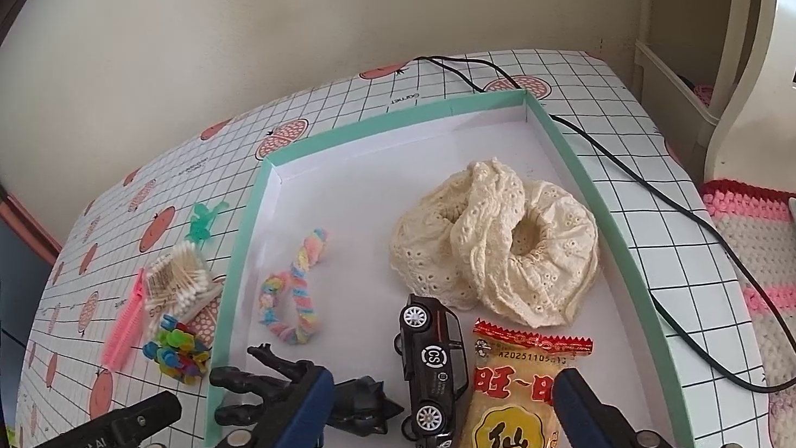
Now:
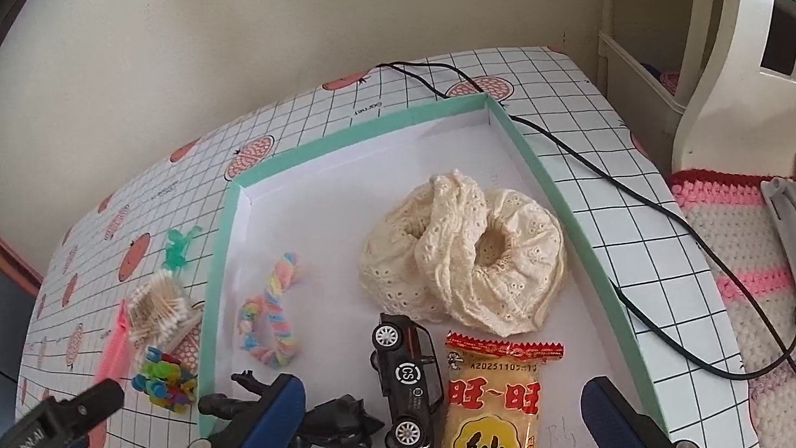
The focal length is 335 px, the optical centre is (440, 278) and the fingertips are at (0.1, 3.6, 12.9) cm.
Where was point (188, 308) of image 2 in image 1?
[209, 280]
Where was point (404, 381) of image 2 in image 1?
[429, 364]
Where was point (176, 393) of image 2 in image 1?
[188, 363]
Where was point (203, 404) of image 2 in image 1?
[214, 376]
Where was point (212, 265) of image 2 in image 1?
[237, 240]
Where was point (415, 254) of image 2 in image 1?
[450, 236]
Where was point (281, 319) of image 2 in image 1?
[305, 295]
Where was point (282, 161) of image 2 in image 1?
[315, 143]
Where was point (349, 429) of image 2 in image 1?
[366, 411]
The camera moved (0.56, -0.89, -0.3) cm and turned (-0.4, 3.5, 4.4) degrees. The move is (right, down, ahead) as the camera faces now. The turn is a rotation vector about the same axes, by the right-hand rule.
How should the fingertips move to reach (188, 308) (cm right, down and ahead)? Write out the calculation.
In image 1: (209, 280)
Lens distortion: too large to triangulate
Depth ≈ 20.3 cm
Right of the camera ≈ -19.3 cm
Down from the camera ≈ 2.2 cm
Offset = (right, down, depth) - fingertips = (-19.3, 2.2, 20.3) - (0.1, 3.6, 12.9) = (-19.4, -1.4, 7.4) cm
Between the fingers? no
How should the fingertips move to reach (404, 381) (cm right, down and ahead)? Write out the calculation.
In image 1: (429, 364)
Lens distortion: too large to triangulate
Depth ≈ 13.6 cm
Right of the camera = (x - centre x) × depth / focal length = (404 - 440) × 13.6 / 335 = -1.5 cm
Down from the camera = (y - centre y) × depth / focal length = (381 - 278) × 13.6 / 335 = 4.2 cm
Offset = (right, down, depth) - fingertips = (-1.5, 4.2, 13.6) - (0.1, 3.6, 12.9) = (-1.6, 0.6, 0.7) cm
Between the fingers? yes
